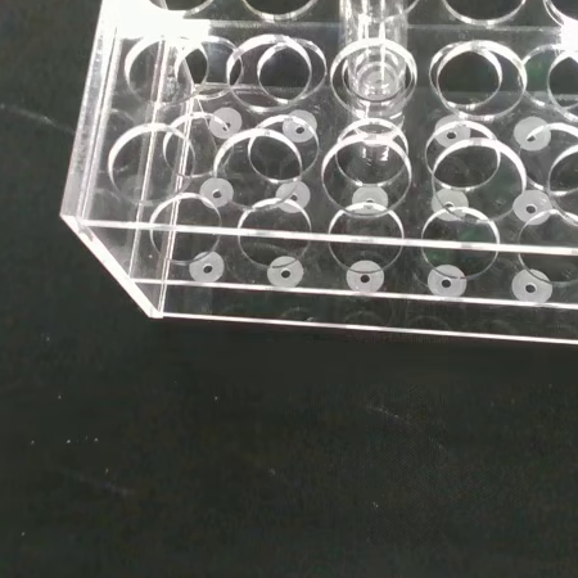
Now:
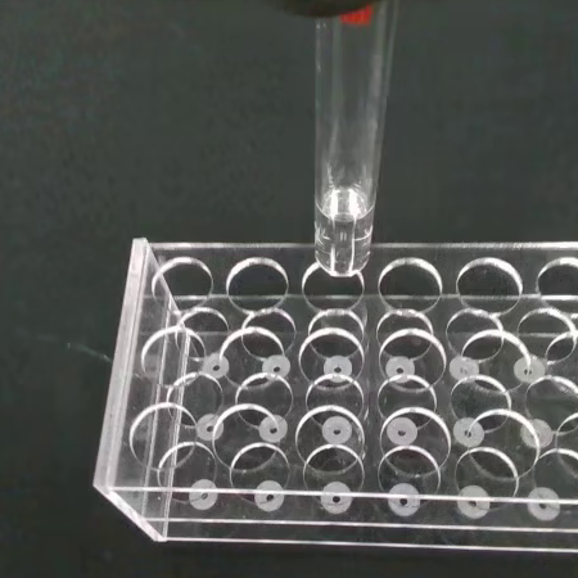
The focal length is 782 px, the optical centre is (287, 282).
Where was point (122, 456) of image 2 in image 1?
[99, 186]
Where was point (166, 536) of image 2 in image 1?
[162, 310]
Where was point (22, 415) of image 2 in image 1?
out of view
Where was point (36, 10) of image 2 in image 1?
out of view
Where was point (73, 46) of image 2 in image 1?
out of view
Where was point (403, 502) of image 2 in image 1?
[446, 285]
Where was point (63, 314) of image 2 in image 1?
[43, 58]
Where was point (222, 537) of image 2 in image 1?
[230, 316]
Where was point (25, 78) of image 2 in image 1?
out of view
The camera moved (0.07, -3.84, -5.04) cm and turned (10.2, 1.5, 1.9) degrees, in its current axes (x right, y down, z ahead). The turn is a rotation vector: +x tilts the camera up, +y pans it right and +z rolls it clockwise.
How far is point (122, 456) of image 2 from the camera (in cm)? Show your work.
Same point in image 1: (99, 186)
Lens distortion: small
With the camera's turn undone = (99, 186) rotated by (-10.2, -1.5, -1.9) degrees = (77, 332)
Shift in y = 332 - 456 = -124 px
Pixels from centre = 332 - 282 = 50 px
Depth = (focal length * move down - pixels from centre * move ahead) / shift = (782 * (-3.84) - 50 * (-5.04)) / (-124) = (-3002.88 - (-252)) / (-124) = -2750.88 / (-124) = 22.2 cm
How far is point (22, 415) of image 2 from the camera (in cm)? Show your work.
Same point in image 1: out of view, so can't triangulate
Estimated depth ≈ 30.7 cm
